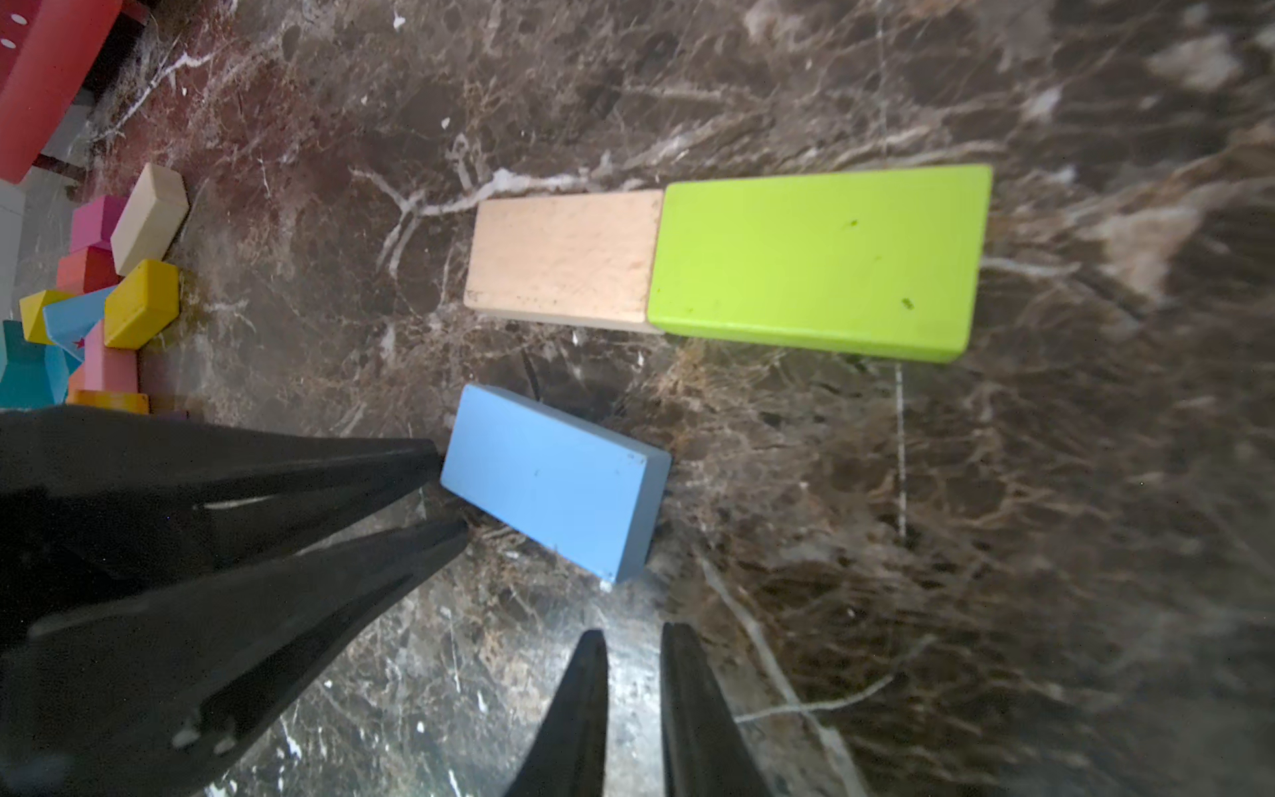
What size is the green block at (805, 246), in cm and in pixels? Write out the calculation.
Actual span ≈ 6.0 cm
Endpoints: (659, 231), (979, 265)
Apparent span = √((979 − 659)² + (265 − 231)²) = 322 px
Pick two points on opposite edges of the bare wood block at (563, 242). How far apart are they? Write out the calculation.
Actual span ≈ 3.1 cm
Endpoints: (561, 323), (565, 196)
Apparent span = √((565 − 561)² + (323 − 196)²) = 127 px
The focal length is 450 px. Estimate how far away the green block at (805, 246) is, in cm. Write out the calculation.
Distance from the camera = focal length × actual span / apparent span = 450 × 6.0 / 322 = 8.4 cm
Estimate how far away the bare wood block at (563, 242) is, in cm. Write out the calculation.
Distance from the camera = focal length × actual span / apparent span = 450 × 3.1 / 127 = 11.0 cm
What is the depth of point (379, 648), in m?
0.156
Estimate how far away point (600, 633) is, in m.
0.091
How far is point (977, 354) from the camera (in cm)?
8.5
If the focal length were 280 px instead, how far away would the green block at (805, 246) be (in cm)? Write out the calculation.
Distance from the camera = focal length × actual span / apparent span = 280 × 6.0 / 322 = 5.2 cm
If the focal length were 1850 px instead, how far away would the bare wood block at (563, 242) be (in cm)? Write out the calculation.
Distance from the camera = focal length × actual span / apparent span = 1850 × 3.1 / 127 = 45.2 cm
